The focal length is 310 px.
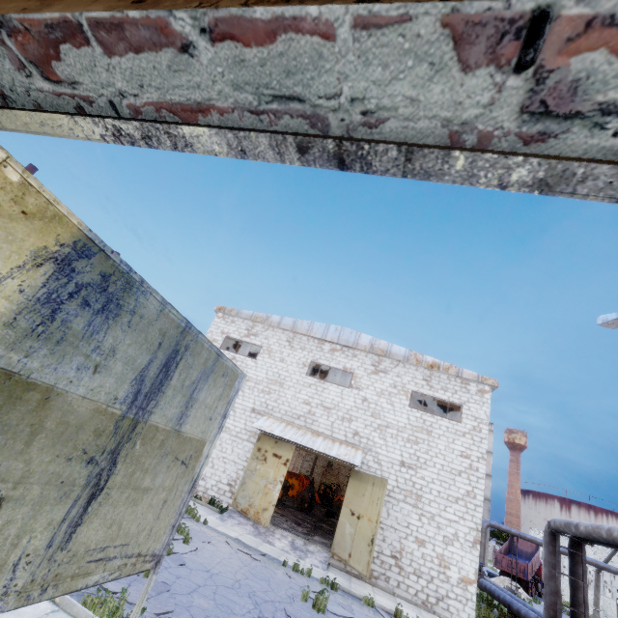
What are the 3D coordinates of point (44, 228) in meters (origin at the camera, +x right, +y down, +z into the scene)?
(-1.21, -0.37, 1.41)

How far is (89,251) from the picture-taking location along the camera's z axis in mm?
1616

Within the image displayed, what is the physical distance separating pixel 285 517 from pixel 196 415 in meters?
21.0

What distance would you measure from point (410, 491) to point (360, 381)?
20.2 feet

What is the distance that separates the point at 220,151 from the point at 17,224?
3.58ft

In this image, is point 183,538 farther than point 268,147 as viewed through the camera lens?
Yes

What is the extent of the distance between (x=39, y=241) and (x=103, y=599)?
7.11 m

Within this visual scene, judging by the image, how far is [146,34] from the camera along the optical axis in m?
0.70

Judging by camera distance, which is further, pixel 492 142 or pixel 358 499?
pixel 358 499

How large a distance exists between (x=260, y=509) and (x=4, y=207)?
696 inches

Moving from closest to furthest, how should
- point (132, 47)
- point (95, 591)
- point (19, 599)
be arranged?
point (132, 47), point (19, 599), point (95, 591)

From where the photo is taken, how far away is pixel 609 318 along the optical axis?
9.12 m

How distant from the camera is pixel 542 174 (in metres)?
0.64

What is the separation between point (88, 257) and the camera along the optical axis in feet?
5.31

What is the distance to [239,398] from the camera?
766 inches

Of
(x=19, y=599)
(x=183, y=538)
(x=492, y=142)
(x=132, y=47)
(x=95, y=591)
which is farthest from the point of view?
(x=183, y=538)

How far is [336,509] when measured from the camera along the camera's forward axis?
3291 centimetres

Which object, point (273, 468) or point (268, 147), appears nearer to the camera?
point (268, 147)

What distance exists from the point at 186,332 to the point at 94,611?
21.0ft

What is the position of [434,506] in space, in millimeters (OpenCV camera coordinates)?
(6279, 9915, 15516)

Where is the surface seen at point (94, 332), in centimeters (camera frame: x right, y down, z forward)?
(-120, 13, 172)

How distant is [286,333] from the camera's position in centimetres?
2138

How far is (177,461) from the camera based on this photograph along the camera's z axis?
2602mm
